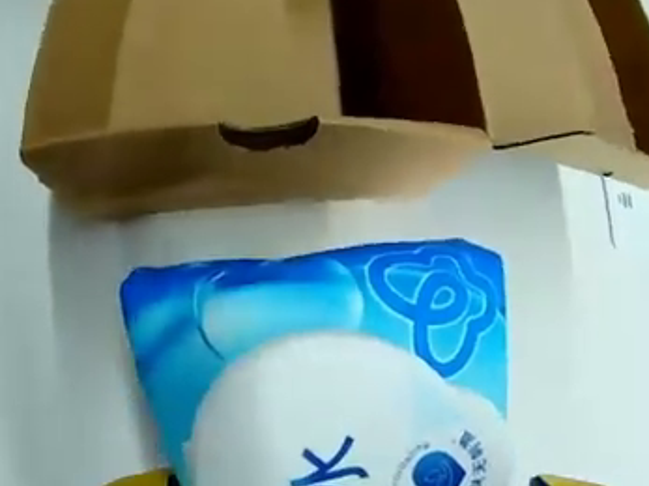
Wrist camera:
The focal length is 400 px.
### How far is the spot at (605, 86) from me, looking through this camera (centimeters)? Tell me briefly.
17.9 cm from the camera.

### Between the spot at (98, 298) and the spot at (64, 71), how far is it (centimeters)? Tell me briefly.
Best guess: 10.8 cm.

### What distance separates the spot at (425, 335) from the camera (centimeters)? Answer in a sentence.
The spot at (425, 335) sits about 8.5 cm away.

